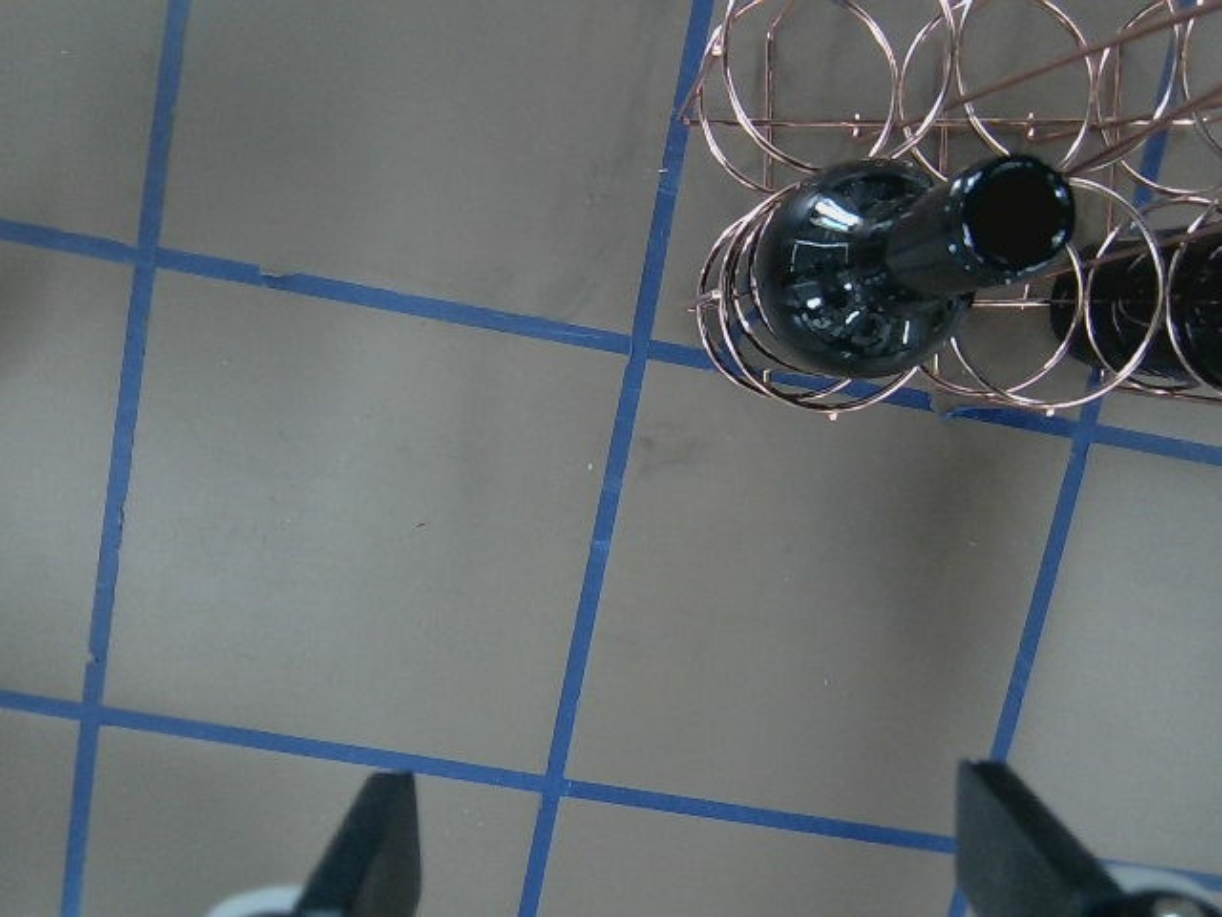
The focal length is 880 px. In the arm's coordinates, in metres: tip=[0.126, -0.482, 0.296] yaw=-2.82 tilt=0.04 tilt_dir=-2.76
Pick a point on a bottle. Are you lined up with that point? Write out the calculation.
Bottle: pixel (871, 262)
Spot straight below the gripper: (620, 519)
Offset right in the picture ≈ 0.067 m
Offset up in the picture ≈ 0.106 m
Picture right, in the arm's axes = (cos(yaw), sin(yaw)) = (cos(-2.82), sin(-2.82)) = (-0.949, -0.316)
Picture up, in the arm's axes = (-sin(yaw), cos(yaw)) = (0.316, -0.949)
Move = offset right × picture right + offset up × picture up = 0.067 × (-0.949, -0.316) + 0.106 × (0.316, -0.949) = (-0.030, -0.122) m
Target = tip + move = (0.126, -0.482) + (-0.030, -0.122) = (0.096, -0.604) m
Distance to move = √((-0.030)² + (-0.122)²) = 0.126 m
Lined up (within 0.02 m)? 0.126 ≥ 0.02, so no
